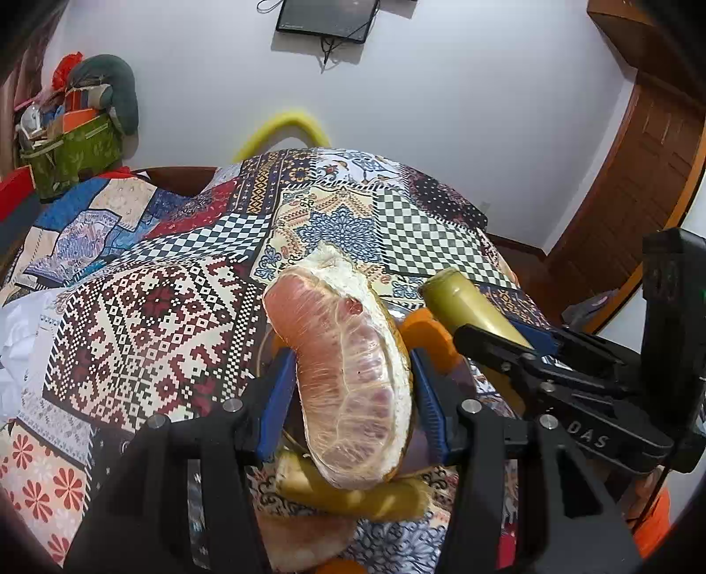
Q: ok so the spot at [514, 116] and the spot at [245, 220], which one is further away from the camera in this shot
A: spot at [514, 116]
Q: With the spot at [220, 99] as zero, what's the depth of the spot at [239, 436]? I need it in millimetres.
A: -882
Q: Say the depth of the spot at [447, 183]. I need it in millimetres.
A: 1456
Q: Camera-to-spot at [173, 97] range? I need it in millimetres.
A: 860
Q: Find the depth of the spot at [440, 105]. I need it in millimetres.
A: 1107
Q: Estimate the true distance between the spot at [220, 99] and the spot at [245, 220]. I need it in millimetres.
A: 1061
